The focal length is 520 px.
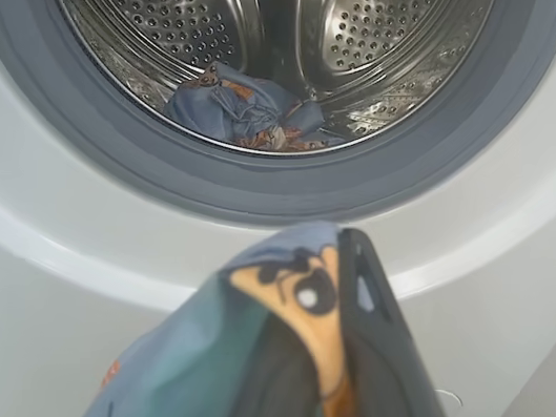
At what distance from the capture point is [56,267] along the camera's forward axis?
0.374 m

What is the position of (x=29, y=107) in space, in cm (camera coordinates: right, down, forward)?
(-14.4, -5.9, 32.0)

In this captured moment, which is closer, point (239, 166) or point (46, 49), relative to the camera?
point (46, 49)

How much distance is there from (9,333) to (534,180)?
0.405 metres

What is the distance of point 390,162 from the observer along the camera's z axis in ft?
1.195

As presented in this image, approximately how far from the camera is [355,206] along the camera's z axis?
369mm

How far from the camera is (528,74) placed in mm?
308

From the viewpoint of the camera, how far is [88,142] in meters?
0.334

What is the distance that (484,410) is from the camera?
1.709 ft

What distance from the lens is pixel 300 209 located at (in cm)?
37.0

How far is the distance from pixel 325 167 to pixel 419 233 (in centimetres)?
9.0

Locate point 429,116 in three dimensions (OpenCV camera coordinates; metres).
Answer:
(0.111, -0.067, 0.362)

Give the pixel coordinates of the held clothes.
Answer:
[181, 415]

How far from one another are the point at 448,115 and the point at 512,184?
2.91 inches

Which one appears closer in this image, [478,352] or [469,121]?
[469,121]

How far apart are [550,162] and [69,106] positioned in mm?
322

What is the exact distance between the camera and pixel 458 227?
0.384 m
